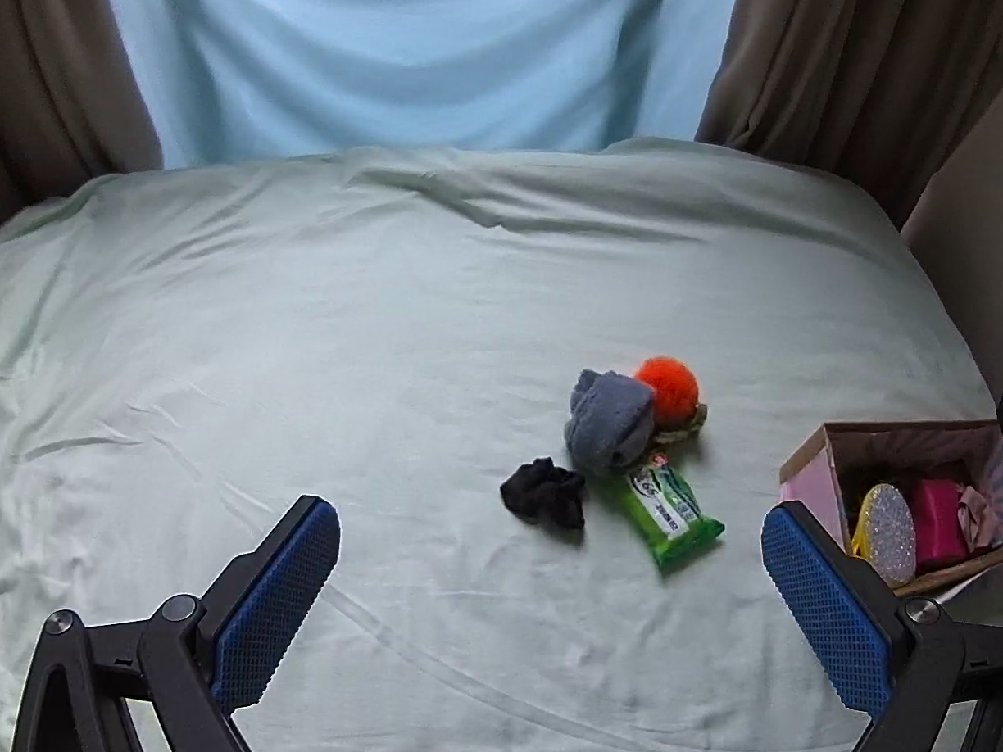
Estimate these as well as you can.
If a robot mixed up left and right and fetched what it thought was the right one of the glittery round pouch and the orange pompom in this image, which would it bring, the glittery round pouch or the orange pompom?
the orange pompom
With the camera turned upside down around its lens axis, which side of the green wipes packet located at 670,514 would the glittery round pouch be on, left or right?
left
